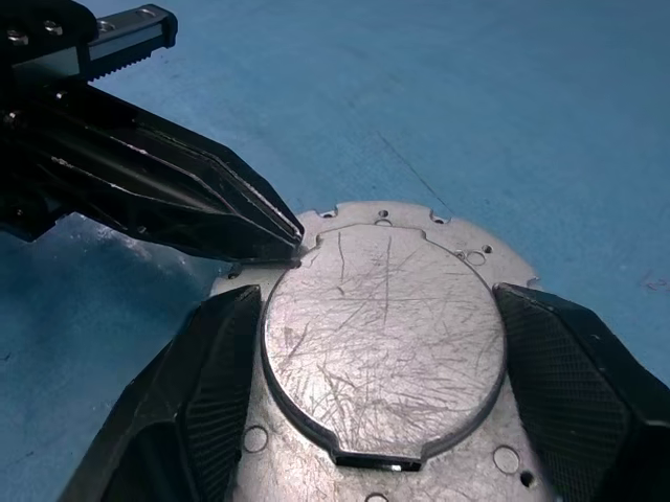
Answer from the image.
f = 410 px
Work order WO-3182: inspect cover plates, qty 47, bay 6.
Now find how far the lid located at <381, 335> is from the surface at <510, 398>. -> 1.2 inches.
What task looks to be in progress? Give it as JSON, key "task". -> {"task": "handling a round metal piece at a matching opening in a plate, either fitting or removing it"}
Is the surface at <643, 309> farther from the camera than the lid located at <381, 335>, or is it the other way around? -> The surface at <643, 309>.
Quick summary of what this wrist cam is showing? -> Black gripper fingers are around a scratched, round silver metal piece sitting in a metal plate with holes, over a blue surface, with another black tool reaching in from the left.
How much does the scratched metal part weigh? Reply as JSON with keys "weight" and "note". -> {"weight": null, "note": "can't tell weight from a photo"}
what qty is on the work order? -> 47 cover plates
